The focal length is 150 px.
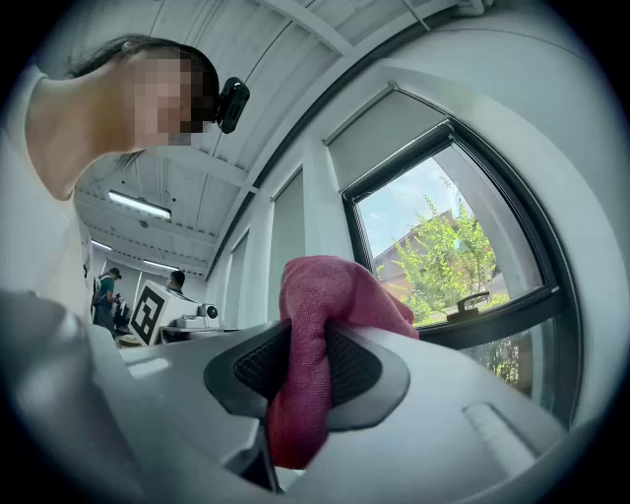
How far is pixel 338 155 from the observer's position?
1.006 m

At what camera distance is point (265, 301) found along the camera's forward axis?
1.164m

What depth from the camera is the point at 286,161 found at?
4.376 ft

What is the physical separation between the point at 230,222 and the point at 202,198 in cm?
60.7

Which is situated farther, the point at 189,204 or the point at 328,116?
the point at 189,204

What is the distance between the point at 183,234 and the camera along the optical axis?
2466 mm

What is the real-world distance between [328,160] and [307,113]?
53.8cm

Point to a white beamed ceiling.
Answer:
[246,59]

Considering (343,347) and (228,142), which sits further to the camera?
(228,142)

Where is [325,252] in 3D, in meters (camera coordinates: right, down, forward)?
(0.038, 0.010, 0.555)

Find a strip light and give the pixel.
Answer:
[138, 205]

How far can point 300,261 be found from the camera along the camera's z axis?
0.130 m

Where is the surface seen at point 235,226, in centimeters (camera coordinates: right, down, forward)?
(-139.4, -40.4, 241.5)

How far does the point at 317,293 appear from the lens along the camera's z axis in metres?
0.106

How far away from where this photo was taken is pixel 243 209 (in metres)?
2.092

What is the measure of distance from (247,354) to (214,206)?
8.948 ft

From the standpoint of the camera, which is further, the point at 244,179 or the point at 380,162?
the point at 244,179

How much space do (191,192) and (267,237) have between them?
1.627 m

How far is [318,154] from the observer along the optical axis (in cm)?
94.9
